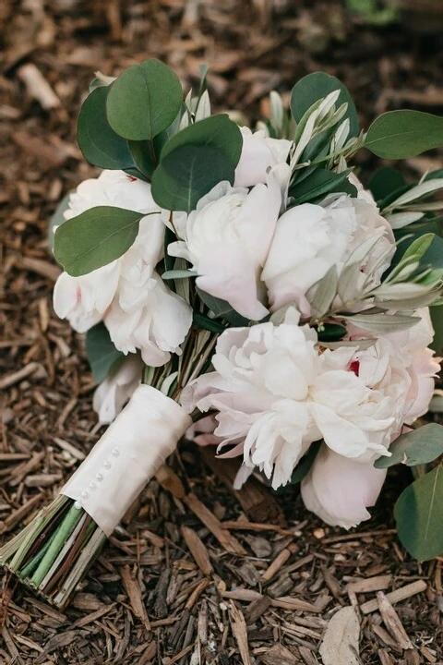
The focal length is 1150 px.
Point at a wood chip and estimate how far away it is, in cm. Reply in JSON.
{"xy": [396, 596], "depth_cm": 79.8}
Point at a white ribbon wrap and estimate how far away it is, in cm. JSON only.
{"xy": [127, 455], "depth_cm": 76.5}
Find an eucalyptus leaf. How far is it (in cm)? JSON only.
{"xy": [95, 238], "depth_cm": 73.5}
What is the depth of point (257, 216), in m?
0.699
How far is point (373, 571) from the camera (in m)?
0.812
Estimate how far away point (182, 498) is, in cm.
84.2
